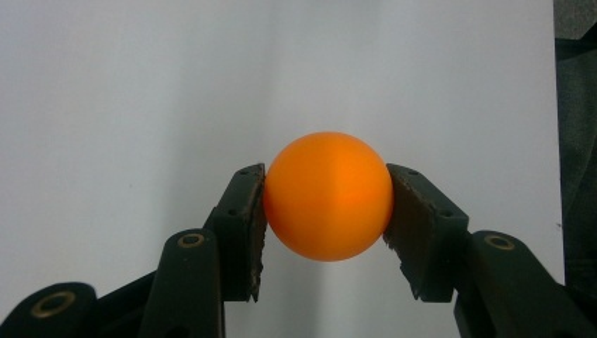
### Need depth of the spot at pixel (587,158) from the camera. No need to be exact.
around 24 centimetres

### Is the spot at pixel (48,224) farther from the camera than the orange ball, or is it the other way around? It may not be in the frame, in which case answer "unknown".
the spot at pixel (48,224)

